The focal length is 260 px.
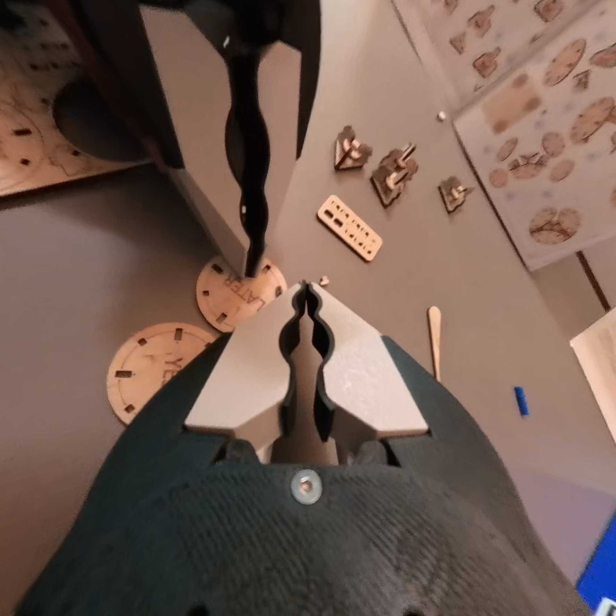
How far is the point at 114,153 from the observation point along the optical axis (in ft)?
0.458

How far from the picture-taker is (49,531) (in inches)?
4.01

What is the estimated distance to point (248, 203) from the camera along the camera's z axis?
0.437 feet

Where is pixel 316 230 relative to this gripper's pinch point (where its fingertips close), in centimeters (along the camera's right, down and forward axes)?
(0.6, -4.1, 3.2)

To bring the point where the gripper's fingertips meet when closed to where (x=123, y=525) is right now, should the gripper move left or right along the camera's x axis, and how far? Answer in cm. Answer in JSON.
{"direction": "left", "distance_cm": 3.2}

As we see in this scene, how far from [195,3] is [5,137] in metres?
0.111

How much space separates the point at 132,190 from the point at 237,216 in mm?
71

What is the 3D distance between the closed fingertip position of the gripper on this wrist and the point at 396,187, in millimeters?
120

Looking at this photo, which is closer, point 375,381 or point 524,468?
point 375,381

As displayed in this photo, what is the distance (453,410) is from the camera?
6.9 cm

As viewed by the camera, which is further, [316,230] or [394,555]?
[316,230]

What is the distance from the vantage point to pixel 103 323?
124 mm

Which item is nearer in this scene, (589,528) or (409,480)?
(409,480)

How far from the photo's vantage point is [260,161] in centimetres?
12.1

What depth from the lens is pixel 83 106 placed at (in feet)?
0.454

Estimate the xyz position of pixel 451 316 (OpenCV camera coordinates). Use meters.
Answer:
(0.121, 0.007, 0.218)

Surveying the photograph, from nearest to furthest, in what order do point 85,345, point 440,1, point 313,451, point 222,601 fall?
point 222,601 → point 85,345 → point 313,451 → point 440,1

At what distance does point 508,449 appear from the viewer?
0.209 meters

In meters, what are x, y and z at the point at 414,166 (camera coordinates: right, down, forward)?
(0.089, -0.119, 0.218)

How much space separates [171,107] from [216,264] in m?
0.077

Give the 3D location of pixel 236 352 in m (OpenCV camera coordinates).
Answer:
(-0.024, 0.015, 0.086)

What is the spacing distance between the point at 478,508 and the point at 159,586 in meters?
0.057

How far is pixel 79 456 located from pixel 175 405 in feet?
0.272

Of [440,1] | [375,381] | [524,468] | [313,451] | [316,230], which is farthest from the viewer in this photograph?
[440,1]

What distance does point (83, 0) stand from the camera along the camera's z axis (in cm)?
6.5

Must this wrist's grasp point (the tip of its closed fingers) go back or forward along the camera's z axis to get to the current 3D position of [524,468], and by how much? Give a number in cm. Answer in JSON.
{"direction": "forward", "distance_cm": 5.8}

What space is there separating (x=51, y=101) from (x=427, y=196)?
266 millimetres
